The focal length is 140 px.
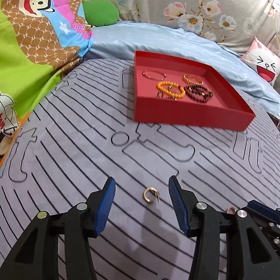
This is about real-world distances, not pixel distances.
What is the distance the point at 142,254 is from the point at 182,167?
121 mm

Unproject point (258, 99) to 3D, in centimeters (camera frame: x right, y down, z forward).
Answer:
(58.2, -20.2, 49.1)

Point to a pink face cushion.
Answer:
(263, 62)

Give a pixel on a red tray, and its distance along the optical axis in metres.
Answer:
[187, 112], 0.206 metres

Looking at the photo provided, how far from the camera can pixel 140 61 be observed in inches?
13.96

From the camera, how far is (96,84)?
0.925ft

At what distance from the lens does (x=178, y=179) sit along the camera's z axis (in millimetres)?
169

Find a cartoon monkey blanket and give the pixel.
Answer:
[15,62]

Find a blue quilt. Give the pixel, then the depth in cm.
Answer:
[187,46], 56.2 cm

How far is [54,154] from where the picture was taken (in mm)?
164

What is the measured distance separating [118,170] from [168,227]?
0.090 m

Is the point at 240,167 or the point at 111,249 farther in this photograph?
the point at 240,167

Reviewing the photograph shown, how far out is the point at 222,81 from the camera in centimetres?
31.1

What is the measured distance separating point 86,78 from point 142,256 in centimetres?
35.3

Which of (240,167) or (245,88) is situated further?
(245,88)

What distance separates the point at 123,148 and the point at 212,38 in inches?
54.10

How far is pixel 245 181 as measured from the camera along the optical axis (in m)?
0.174

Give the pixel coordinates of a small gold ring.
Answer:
[151, 195]

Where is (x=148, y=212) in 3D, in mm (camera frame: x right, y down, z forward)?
(9, 79, 140)

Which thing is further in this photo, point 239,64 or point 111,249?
point 239,64

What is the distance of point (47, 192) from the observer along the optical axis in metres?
0.132

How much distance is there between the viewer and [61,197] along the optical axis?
13.3 cm
